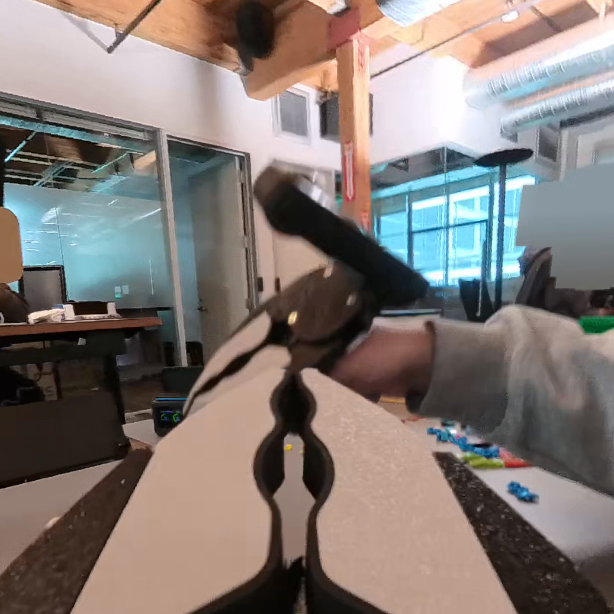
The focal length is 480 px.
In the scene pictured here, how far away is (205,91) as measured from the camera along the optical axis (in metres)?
4.820

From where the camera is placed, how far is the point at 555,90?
17.677 ft

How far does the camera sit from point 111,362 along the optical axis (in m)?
2.116

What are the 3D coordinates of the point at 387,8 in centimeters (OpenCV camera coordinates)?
(46.2, -169.5, 335.0)

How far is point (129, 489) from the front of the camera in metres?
0.079

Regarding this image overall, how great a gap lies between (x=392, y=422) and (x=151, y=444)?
568mm

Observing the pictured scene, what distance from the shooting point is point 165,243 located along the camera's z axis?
14.869 ft

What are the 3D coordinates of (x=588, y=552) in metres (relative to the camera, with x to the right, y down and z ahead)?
(0.188, 0.167, 0.297)

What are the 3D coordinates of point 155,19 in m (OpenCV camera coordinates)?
(-1.257, -2.206, 4.437)

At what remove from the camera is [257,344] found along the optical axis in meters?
0.326

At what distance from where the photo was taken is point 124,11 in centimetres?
424.4

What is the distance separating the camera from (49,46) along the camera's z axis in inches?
153.07

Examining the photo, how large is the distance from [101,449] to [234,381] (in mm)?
396

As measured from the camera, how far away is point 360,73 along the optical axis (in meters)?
4.328
